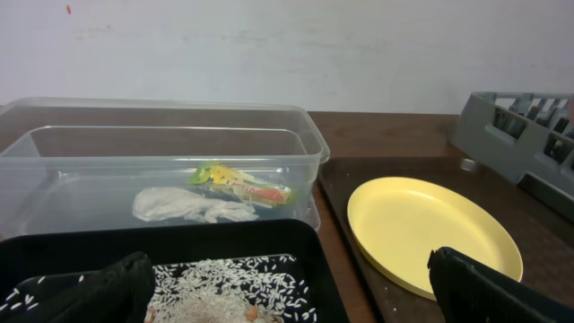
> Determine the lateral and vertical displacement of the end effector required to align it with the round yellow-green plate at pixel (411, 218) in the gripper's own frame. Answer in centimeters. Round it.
right 15 cm / down 15 cm
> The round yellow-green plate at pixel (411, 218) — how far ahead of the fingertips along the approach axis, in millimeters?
about 222 mm
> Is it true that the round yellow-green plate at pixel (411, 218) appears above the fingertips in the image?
yes
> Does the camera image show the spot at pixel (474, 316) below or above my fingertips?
below
